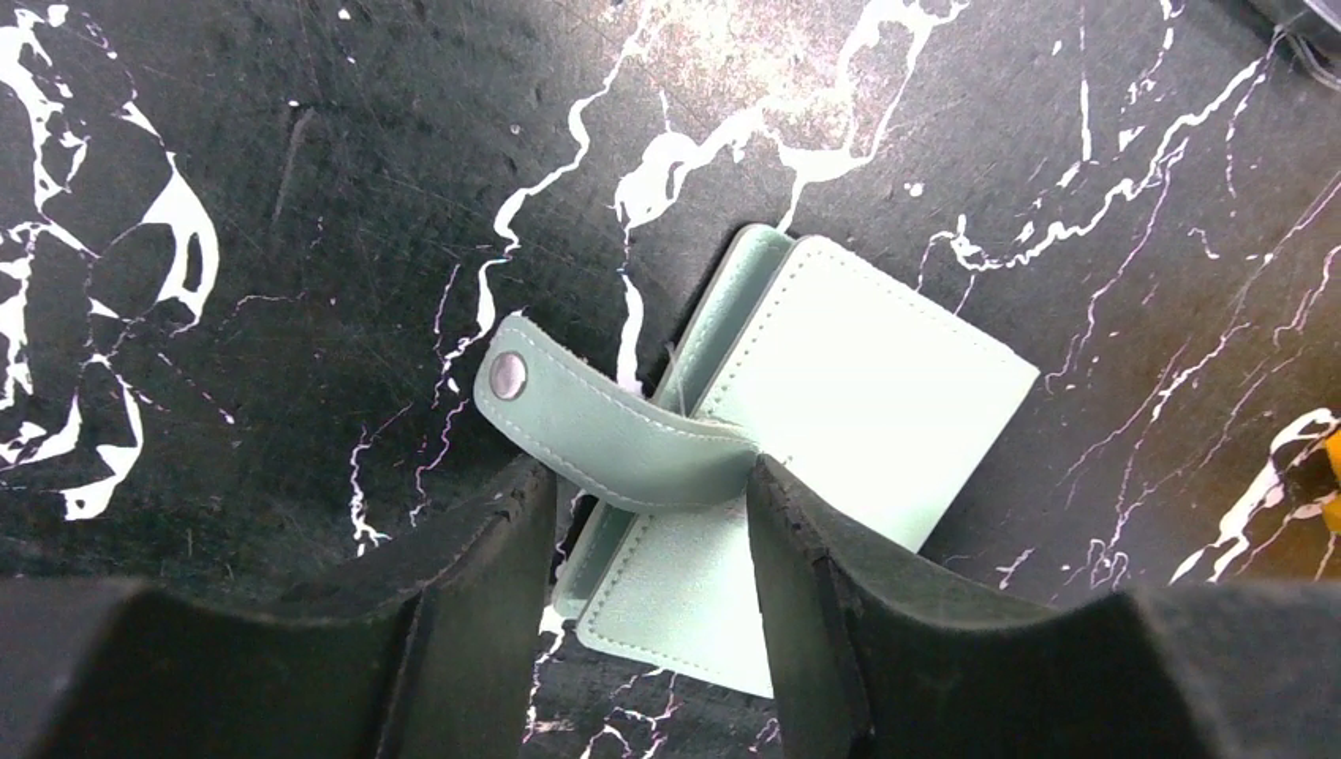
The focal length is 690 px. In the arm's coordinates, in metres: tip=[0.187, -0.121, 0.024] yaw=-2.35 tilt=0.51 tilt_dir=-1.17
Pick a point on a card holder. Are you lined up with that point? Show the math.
Card holder: pixel (831, 372)
Going straight down, the gripper lands at: (647, 467)
Gap right in the image: about 0.040 m
Gap up in the image: about 0.020 m
Image right, in the arm's axes = (cos(yaw), sin(yaw)) = (cos(-2.35), sin(-2.35)) = (-0.703, -0.711)
Image up, in the arm's axes = (-sin(yaw), cos(yaw)) = (0.711, -0.703)
Move = gap right * image right + gap up * image up = 0.040 * (-0.703, -0.711) + 0.020 * (0.711, -0.703) = (-0.014, -0.042) m
Goal = tip + move = (0.187, -0.121) + (-0.014, -0.042) = (0.173, -0.163) m
Distance to move = sqrt((-0.014)^2 + (-0.042)^2) = 0.044 m
Lined up (within 0.02 m)? 0.044 >= 0.02, so no
